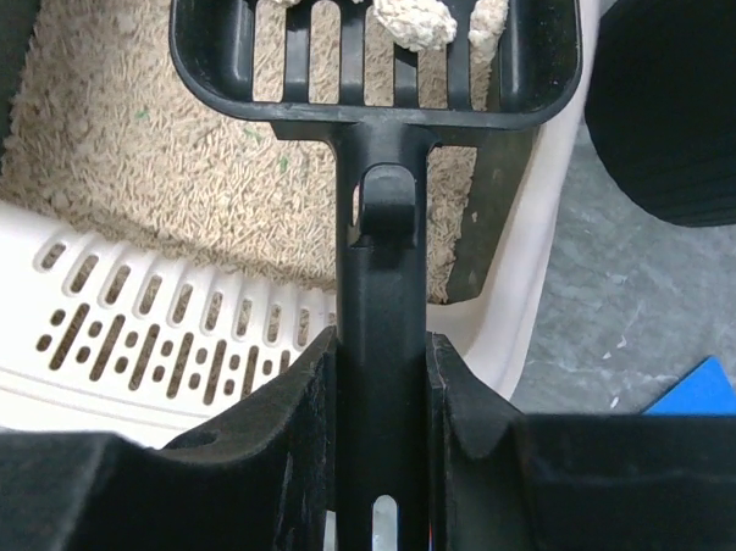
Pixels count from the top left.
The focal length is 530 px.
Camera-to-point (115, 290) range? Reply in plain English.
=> The picture puts point (115, 290) at a depth of 21.0 cm.
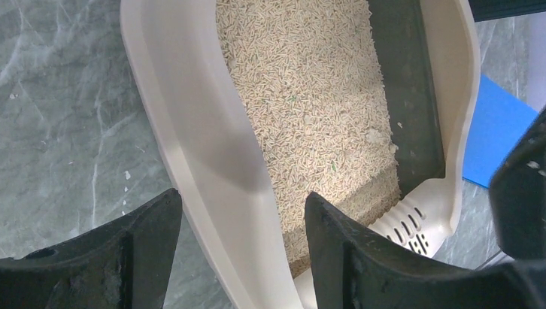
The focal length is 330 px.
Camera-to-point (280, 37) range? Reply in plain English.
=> The picture puts point (280, 37) at a depth of 29.2 cm.
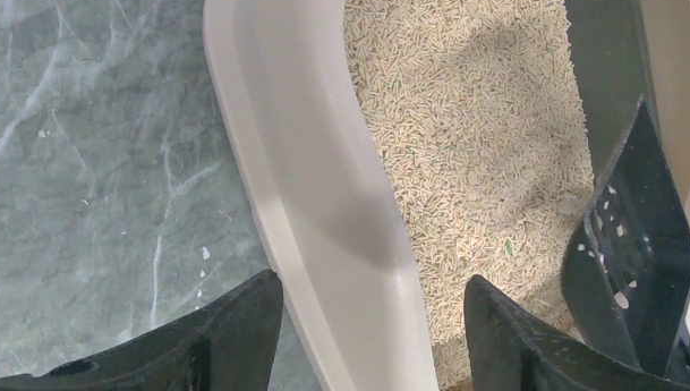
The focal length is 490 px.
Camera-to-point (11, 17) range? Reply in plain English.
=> The picture puts point (11, 17) at a depth of 22.4 cm.
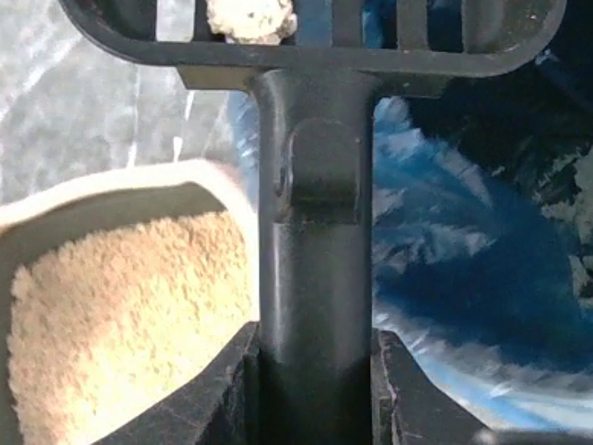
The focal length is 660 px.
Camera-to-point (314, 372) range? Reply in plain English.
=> The picture puts point (314, 372) at a depth of 12.0 cm.
